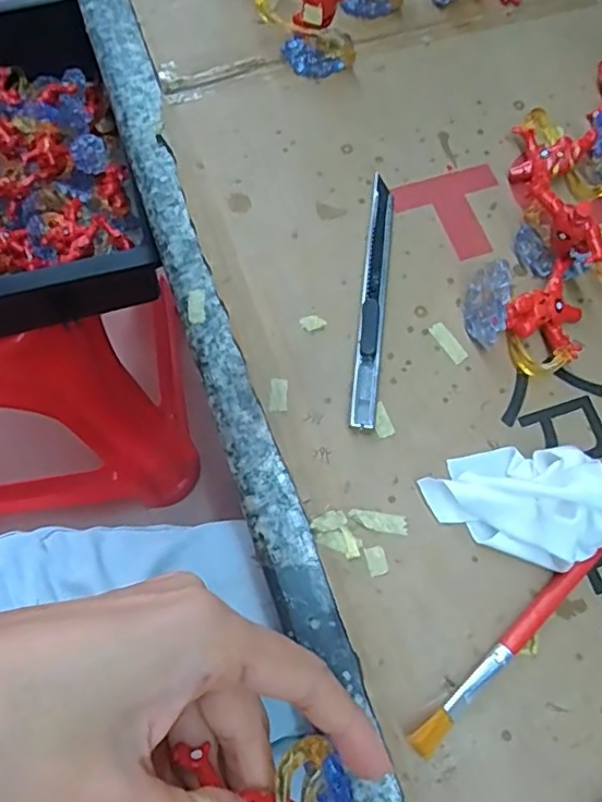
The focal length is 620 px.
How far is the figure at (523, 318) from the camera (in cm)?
27.4
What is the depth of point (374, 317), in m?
0.285
